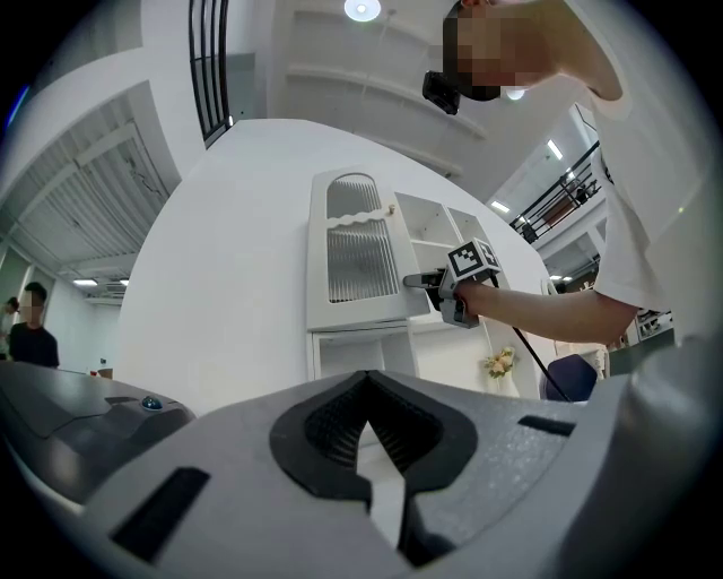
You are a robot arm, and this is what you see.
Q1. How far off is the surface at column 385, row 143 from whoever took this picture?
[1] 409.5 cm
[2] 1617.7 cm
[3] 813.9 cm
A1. 1

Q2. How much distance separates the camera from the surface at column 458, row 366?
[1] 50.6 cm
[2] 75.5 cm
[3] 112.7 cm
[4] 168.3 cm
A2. 2

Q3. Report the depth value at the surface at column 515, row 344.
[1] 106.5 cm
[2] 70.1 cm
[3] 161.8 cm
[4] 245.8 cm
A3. 2

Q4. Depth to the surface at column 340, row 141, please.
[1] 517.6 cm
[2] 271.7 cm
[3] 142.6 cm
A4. 3

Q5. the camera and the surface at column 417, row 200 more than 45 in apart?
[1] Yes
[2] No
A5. 2

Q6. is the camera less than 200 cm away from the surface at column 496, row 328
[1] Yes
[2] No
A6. 1

